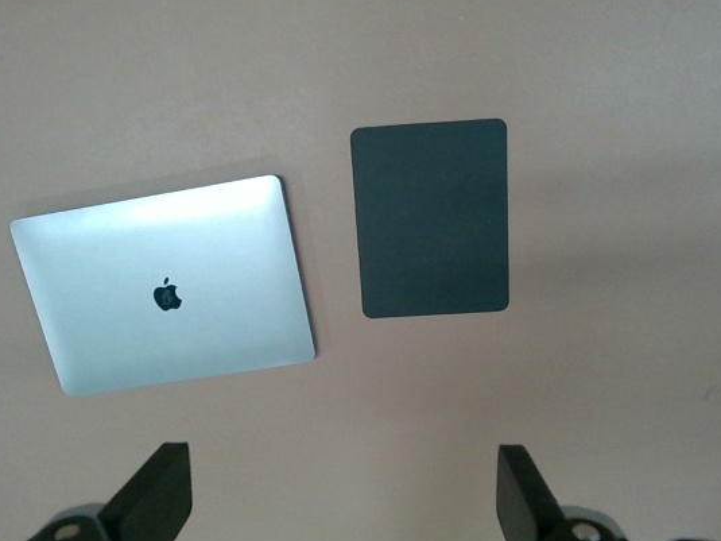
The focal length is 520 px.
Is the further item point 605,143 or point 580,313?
point 580,313

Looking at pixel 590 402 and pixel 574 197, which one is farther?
pixel 590 402

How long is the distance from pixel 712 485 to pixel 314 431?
19.39 inches

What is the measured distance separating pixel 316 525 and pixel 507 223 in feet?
1.444

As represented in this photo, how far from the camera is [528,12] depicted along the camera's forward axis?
0.520m

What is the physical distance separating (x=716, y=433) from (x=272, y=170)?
0.604 meters

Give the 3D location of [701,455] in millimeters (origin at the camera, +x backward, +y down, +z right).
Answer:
(-614, 224, 413)

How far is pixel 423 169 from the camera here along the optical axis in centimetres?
55.4

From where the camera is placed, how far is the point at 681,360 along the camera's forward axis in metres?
0.590

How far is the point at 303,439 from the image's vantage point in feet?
2.067

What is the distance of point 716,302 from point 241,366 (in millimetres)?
544

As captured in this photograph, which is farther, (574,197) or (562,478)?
(562,478)

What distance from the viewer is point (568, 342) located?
1.937 feet

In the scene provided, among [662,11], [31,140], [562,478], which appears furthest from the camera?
[562,478]

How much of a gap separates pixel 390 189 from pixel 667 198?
30.1 centimetres

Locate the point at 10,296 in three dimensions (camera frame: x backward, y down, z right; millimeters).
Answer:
(-606, 29, -402)

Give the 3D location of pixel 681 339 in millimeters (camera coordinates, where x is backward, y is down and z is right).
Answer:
(-584, 79, 368)

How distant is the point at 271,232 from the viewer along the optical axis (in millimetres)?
567

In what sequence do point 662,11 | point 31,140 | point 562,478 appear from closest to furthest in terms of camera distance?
point 662,11 → point 31,140 → point 562,478

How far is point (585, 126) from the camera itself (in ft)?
1.772

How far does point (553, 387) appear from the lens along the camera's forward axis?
0.603m

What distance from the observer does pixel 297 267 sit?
575 millimetres

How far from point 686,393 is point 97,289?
0.690m
